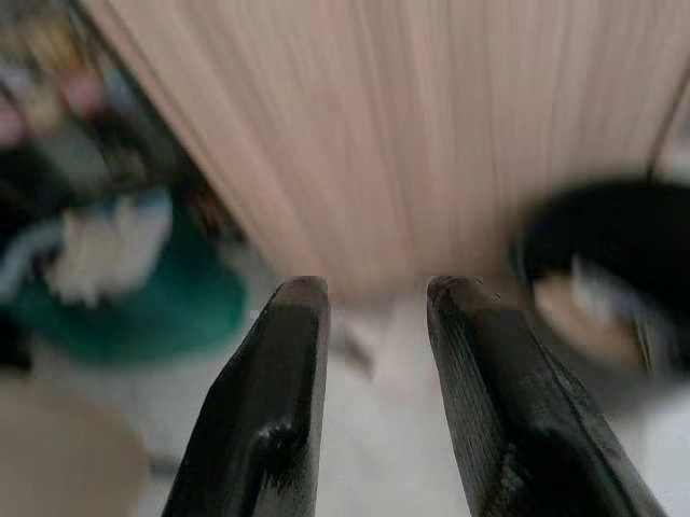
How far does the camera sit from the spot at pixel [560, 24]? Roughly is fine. 46 cm.
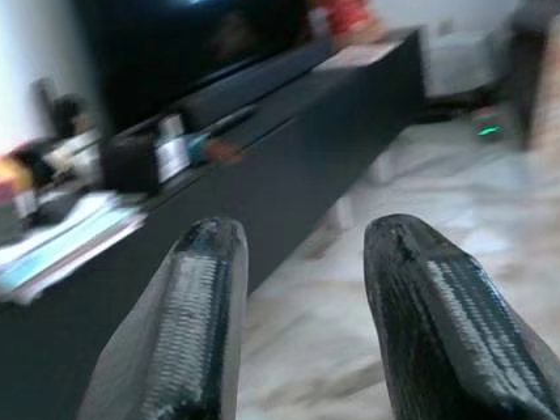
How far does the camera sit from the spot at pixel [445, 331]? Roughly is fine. 6 cm.
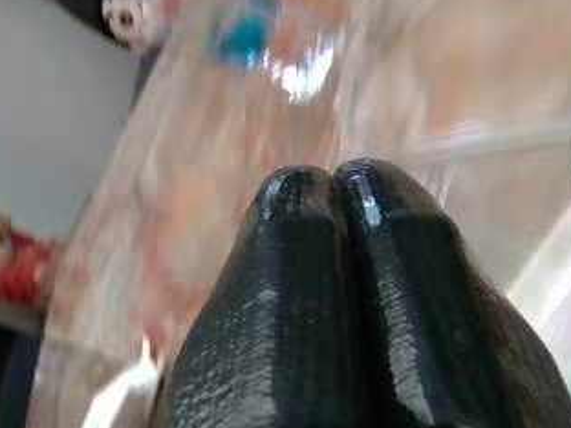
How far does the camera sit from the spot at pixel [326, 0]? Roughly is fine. 48 cm.
